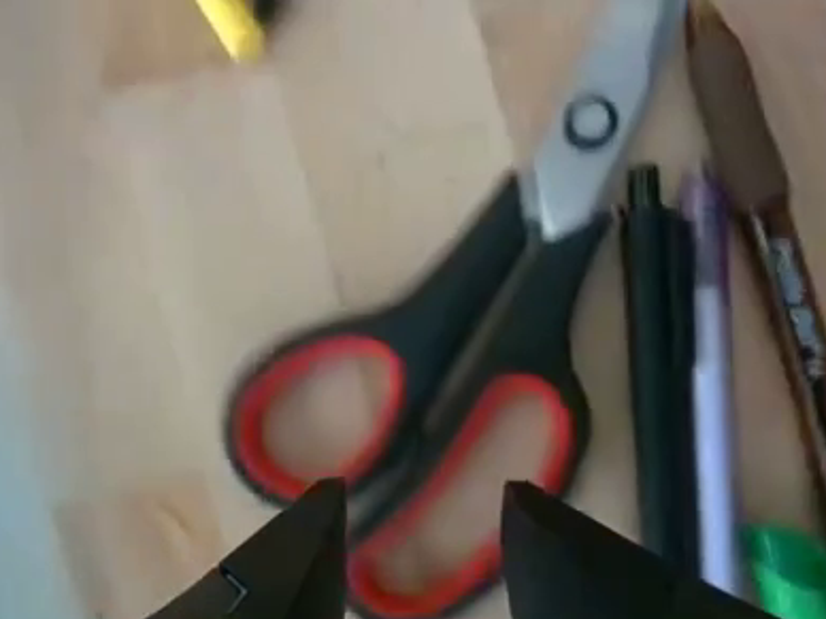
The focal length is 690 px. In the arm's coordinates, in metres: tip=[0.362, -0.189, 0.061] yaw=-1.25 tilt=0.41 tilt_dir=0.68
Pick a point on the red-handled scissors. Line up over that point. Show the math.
Red-handled scissors: pixel (418, 460)
Where the gripper would land: (438, 479)
Error right in the image ≈ -0.005 m
Error up in the image ≈ 0.005 m
Image right, in the arm's axes = (cos(yaw), sin(yaw)) = (cos(-1.25), sin(-1.25)) = (0.315, -0.949)
Image up, in the arm's axes = (-sin(yaw), cos(yaw)) = (0.949, 0.315)
Move = error right · image right + error up · image up = -0.005 · (0.315, -0.949) + 0.005 · (0.949, 0.315) = (0.003, 0.006) m
Target = tip + move = (0.362, -0.189) + (0.003, 0.006) = (0.365, -0.183) m
Distance to move = √(0.003² + 0.006²) = 0.007 m
Lined up already (within 0.02 m)? 0.007 < 0.02, so yes
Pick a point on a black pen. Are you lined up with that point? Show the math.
Black pen: pixel (658, 364)
Where the gripper would land: (438, 479)
Error right in the image ≈ 0.046 m
Error up in the image ≈ 0.025 m
Image right, in the arm's axes = (cos(yaw), sin(yaw)) = (cos(-1.25), sin(-1.25)) = (0.315, -0.949)
Image up, in the arm's axes = (-sin(yaw), cos(yaw)) = (0.949, 0.315)
Move = error right · image right + error up · image up = 0.046 · (0.315, -0.949) + 0.025 · (0.949, 0.315) = (0.038, -0.036) m
Target = tip + move = (0.362, -0.189) + (0.038, -0.036) = (0.400, -0.225) m
Distance to move = √(0.038² + (-0.036)²) = 0.052 m
Lined up (within 0.02 m)? 0.052 ≥ 0.02, so no
